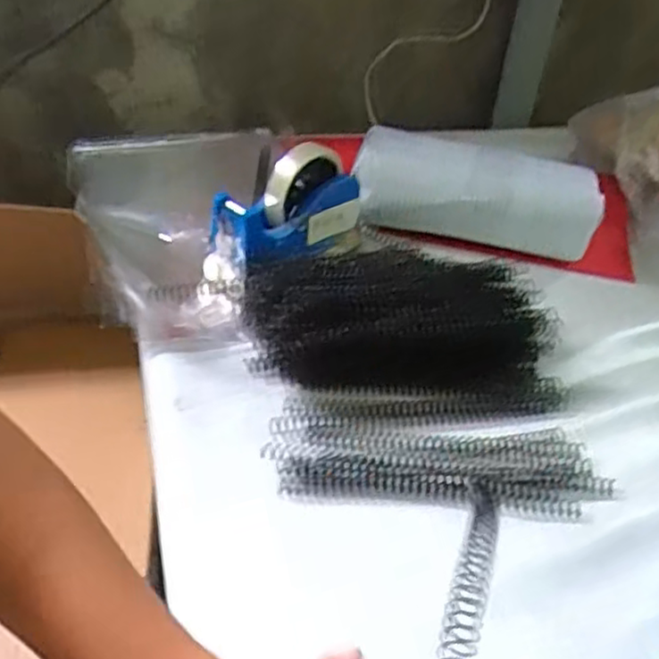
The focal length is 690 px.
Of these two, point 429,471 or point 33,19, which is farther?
point 33,19

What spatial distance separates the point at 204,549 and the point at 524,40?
0.89 m

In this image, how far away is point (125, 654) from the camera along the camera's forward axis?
0.31 metres

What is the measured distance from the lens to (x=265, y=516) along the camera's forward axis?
1.554ft

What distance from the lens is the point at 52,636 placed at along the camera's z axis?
312 millimetres

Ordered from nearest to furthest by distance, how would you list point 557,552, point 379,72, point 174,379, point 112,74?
point 557,552
point 174,379
point 112,74
point 379,72

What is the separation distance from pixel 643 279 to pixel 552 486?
35.9 cm

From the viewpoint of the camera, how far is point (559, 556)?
45.6cm

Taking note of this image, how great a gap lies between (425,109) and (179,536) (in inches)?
32.94

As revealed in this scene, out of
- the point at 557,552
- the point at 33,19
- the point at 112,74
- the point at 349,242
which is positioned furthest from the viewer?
the point at 112,74

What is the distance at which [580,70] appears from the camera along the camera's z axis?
1.08 m

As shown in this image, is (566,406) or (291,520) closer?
(291,520)

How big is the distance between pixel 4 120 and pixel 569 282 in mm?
790

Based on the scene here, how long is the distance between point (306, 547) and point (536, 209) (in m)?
0.42

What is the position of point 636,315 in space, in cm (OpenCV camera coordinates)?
(30.1, -1.4, 67.9)

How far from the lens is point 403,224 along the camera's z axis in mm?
726

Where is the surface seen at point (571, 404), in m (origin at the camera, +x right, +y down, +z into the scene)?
(0.196, 0.060, 0.561)

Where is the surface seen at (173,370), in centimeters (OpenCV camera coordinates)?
(-12.6, 3.3, 55.8)

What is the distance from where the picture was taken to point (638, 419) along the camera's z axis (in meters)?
0.57

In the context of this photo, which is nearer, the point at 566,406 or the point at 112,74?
the point at 566,406

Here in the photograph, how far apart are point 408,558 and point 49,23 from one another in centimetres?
71.4

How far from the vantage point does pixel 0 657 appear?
19.42 inches

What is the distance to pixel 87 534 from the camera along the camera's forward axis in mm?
328
